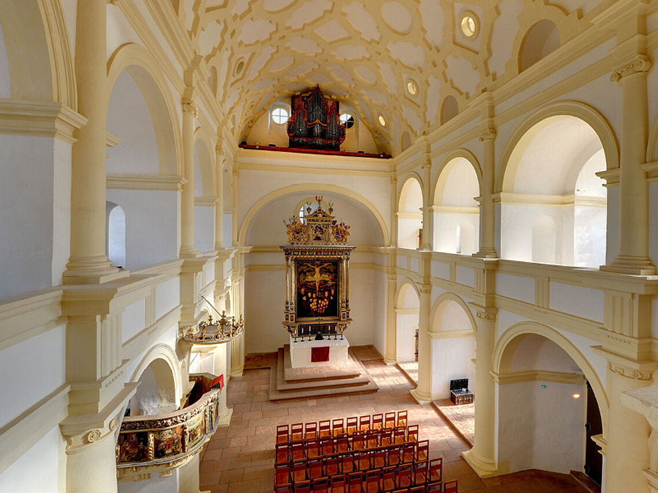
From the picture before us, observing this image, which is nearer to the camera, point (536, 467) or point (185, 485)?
point (185, 485)

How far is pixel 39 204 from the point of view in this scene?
3.29 metres

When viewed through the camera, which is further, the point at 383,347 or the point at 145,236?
the point at 383,347

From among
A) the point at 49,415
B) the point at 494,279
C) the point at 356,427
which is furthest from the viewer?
the point at 356,427

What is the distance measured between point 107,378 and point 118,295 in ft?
2.57

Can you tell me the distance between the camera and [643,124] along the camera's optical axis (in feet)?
16.2

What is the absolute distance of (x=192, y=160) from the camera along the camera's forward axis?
7.34m

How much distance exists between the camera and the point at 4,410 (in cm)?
279

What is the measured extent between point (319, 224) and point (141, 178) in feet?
30.5

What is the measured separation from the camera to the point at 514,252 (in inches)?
331

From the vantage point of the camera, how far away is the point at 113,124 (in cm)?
619

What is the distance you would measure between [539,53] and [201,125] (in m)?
7.24

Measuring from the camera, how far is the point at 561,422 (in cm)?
870

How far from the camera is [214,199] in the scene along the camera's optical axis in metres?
10.0

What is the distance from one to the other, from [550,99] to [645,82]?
1.88 meters

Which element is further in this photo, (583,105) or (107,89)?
(583,105)

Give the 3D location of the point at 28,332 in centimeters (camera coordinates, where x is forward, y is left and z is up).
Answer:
(299, 221, -63)

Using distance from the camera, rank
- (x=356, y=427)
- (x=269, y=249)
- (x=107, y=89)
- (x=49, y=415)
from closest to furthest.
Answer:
(x=49, y=415) → (x=107, y=89) → (x=356, y=427) → (x=269, y=249)

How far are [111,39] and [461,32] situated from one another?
7.77 m

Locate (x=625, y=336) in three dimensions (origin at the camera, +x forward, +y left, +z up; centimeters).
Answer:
(516, -423, -129)

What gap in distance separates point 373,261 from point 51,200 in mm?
16220

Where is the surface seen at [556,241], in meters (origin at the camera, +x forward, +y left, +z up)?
(8.77, -5.45, 0.12)

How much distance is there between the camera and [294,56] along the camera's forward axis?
1322cm
